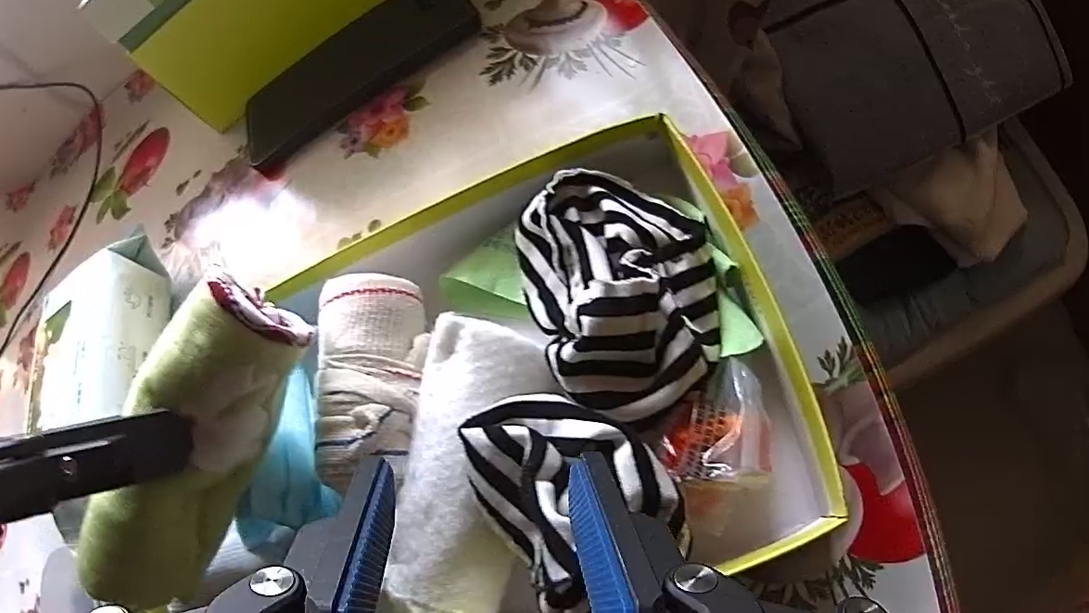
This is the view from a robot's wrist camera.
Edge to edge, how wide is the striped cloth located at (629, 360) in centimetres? 6.3
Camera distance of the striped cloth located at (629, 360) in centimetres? 15.6
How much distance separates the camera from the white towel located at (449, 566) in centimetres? 16.7
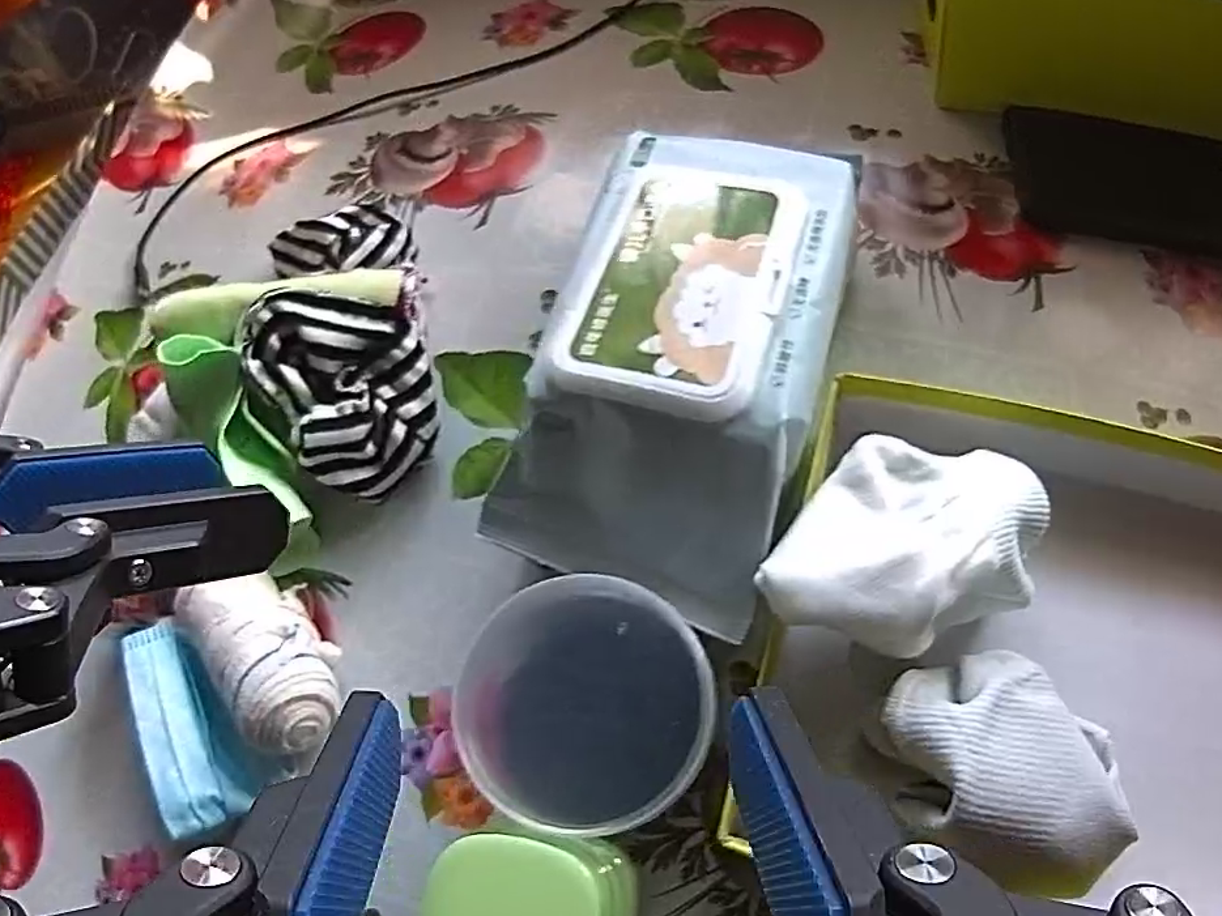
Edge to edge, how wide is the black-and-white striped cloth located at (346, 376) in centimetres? 6.7
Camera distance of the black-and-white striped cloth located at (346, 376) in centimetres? 29.2
